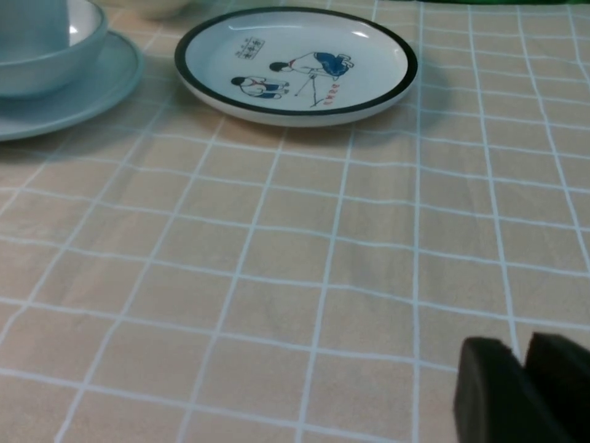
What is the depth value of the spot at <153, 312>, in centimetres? 27.9
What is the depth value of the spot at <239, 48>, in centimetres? 49.0
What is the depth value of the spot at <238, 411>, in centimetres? 24.1
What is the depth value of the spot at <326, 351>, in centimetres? 26.4
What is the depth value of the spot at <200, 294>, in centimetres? 28.9
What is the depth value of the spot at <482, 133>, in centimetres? 41.5
